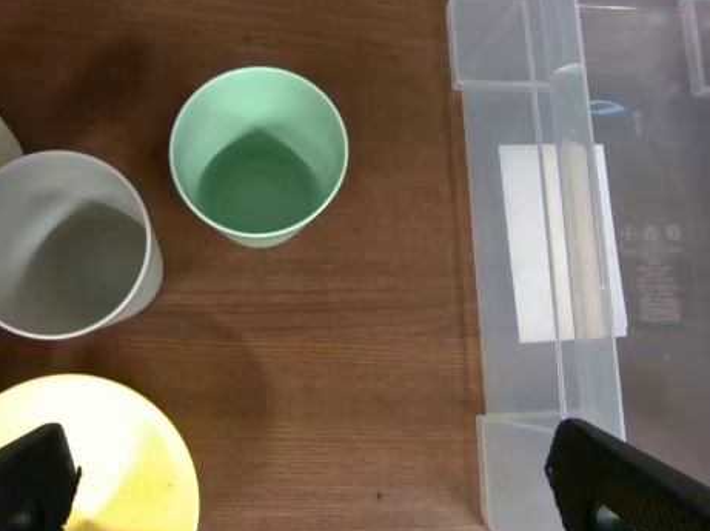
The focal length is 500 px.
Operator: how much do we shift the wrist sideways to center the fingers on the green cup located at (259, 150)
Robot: My estimate is 3.4 cm left.
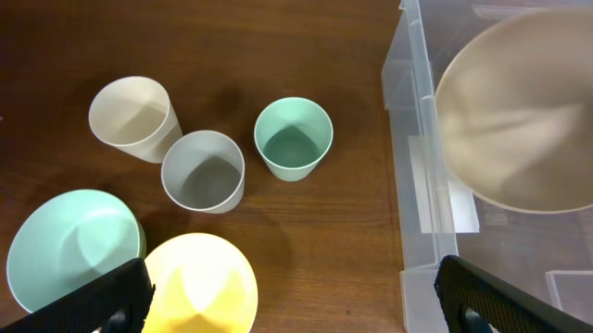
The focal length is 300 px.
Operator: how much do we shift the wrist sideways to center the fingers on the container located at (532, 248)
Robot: My estimate is 28.0 cm right.
